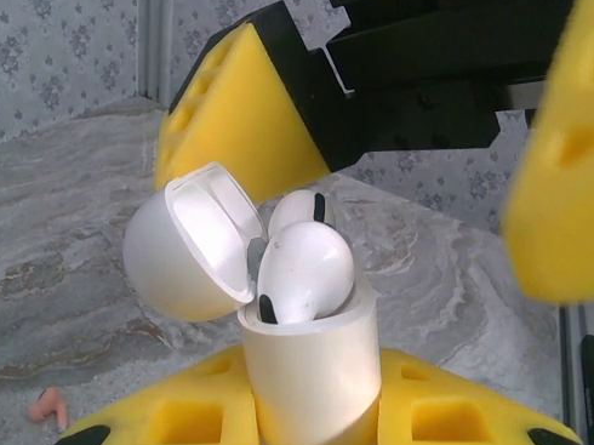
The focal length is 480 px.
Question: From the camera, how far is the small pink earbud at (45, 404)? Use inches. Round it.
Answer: 13 inches

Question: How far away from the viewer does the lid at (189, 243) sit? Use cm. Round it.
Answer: 6 centimeters

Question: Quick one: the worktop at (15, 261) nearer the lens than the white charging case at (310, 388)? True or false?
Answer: False

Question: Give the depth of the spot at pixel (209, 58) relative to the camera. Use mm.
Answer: 148 millimeters

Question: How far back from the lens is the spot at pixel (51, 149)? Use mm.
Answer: 627 millimeters

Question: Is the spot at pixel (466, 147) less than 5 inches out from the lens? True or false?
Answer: False

